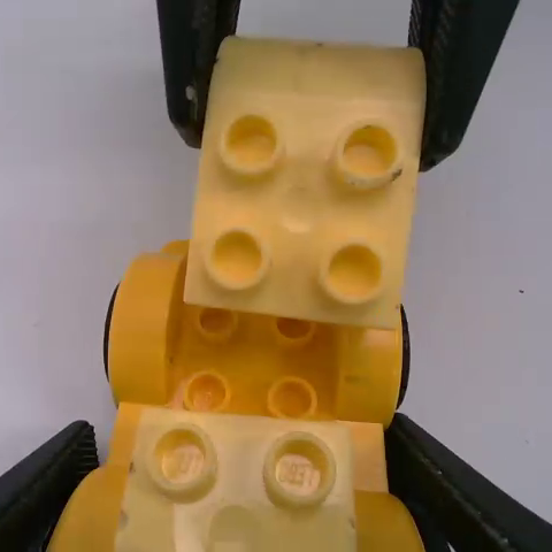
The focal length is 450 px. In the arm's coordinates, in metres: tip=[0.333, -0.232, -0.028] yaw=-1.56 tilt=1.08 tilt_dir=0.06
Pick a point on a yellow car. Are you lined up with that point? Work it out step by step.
Yellow car: pixel (138, 338)
Spot straight below the gripper: (236, 443)
Offset right in the picture ≈ -0.015 m
Offset up in the picture ≈ 0.011 m
Picture right, in the arm's axes = (cos(yaw), sin(yaw)) = (cos(-1.56), sin(-1.56)) = (0.011, -1.000)
Picture up, in the arm's axes = (-sin(yaw), cos(yaw)) = (1.000, 0.011)
Move = offset right * picture right + offset up * picture up = -0.015 * (0.011, -1.000) + 0.011 * (1.000, 0.011) = (0.011, 0.015) m
Goal = tip + move = (0.333, -0.232) + (0.011, 0.015) = (0.344, -0.217) m
Distance to move = sqrt(0.011^2 + 0.015^2) = 0.019 m
Lined up (within 0.02 m)? 0.019 < 0.02, so yes
